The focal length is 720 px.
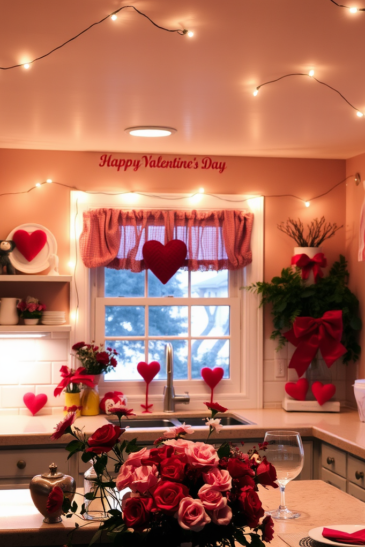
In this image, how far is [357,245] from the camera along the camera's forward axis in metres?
4.57

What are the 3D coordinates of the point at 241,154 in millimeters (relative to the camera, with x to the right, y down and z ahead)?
(372, -749, 4548)

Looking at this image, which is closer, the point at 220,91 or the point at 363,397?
the point at 220,91

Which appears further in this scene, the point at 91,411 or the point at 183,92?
the point at 91,411

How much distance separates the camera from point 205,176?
4551 millimetres

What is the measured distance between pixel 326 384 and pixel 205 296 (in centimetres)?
95

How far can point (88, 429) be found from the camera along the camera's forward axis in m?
3.74

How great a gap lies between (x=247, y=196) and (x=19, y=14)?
2.60 metres

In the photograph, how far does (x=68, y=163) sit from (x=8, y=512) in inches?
105

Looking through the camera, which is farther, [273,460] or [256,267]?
[256,267]

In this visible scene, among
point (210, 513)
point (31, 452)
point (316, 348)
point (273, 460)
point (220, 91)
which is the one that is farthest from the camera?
point (316, 348)

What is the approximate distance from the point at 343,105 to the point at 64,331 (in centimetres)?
207

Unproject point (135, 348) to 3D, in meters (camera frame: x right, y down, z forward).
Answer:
(-0.29, 0.47, 4.49)

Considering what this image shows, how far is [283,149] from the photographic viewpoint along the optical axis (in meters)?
4.40

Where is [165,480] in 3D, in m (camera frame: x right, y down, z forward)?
(-0.03, 0.43, 1.52)

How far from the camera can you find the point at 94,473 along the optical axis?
211cm

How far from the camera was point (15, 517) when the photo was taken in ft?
6.62

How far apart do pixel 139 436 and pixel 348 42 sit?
2230mm

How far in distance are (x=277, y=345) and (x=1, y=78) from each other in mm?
2529

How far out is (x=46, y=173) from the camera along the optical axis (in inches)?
171

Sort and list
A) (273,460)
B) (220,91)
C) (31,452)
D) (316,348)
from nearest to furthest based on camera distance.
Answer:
(273,460), (220,91), (31,452), (316,348)

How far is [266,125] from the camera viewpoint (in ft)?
12.1

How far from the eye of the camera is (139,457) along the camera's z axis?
5.15 feet
